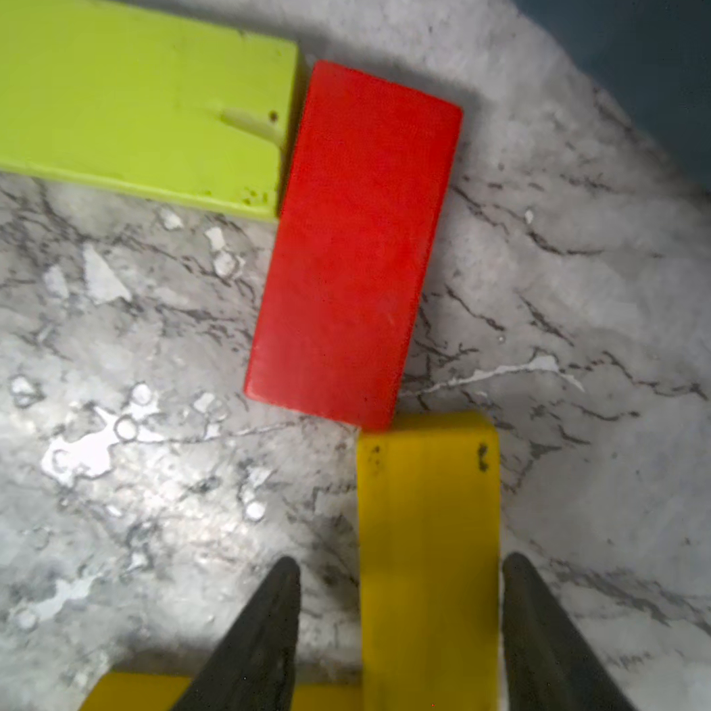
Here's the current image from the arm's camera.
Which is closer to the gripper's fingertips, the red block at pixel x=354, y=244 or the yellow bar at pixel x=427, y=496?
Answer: yellow bar
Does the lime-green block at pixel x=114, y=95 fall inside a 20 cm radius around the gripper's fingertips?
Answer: Yes
